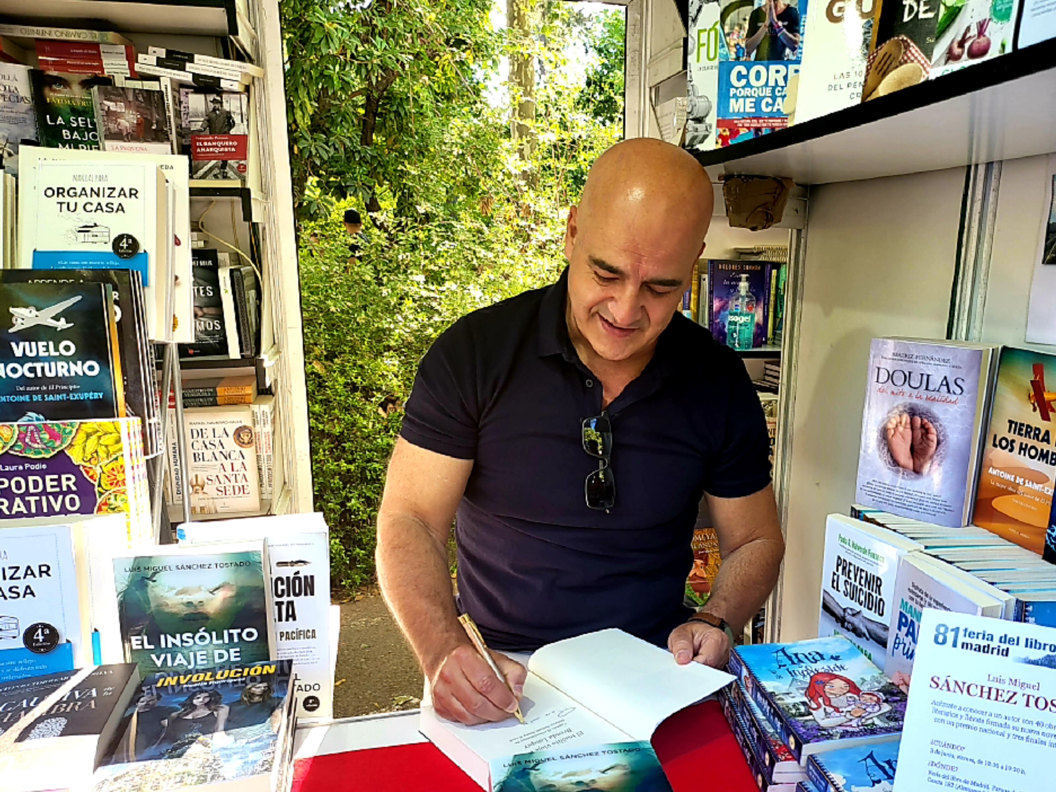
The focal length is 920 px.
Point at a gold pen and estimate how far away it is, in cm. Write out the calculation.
Location: (487, 655)
Edge pixels: (463, 614), (524, 721)
Size in the image = √((524 - 463)² + (721 - 614)²) = 123 px
Real size ≈ 12.6 cm
Distance from the camera = focal length × real size / size in the image = 920 × 12.6 / 123 = 94.2 cm
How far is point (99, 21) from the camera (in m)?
1.811
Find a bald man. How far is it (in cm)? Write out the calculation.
Location: (580, 452)
Edge pixels: (478, 722), (685, 152)
Size in the image = √((685 - 478)² + (722 - 152)²) = 606 px
Real size ≈ 79.5 cm
Distance from the camera = focal length × real size / size in the image = 920 × 79.5 / 606 = 120.7 cm
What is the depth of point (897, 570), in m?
0.947
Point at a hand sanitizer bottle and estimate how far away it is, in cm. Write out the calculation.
Location: (741, 318)
Edge pixels: (739, 349), (745, 275)
Size in the image = √((745 - 739)² + (349 - 275)²) = 74 px
Real size ≈ 14.2 cm
Distance from the camera = focal length × real size / size in the image = 920 × 14.2 / 74 = 176.5 cm
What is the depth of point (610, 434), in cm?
119.8
